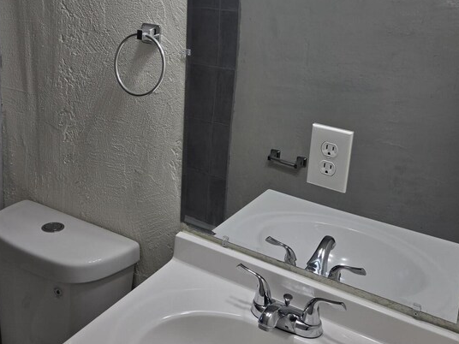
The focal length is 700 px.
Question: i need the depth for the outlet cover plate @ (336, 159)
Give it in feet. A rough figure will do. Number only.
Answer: 4

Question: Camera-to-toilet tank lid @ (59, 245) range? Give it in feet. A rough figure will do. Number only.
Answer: 5

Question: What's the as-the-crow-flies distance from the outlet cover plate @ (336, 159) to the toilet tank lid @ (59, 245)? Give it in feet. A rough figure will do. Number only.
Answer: 2

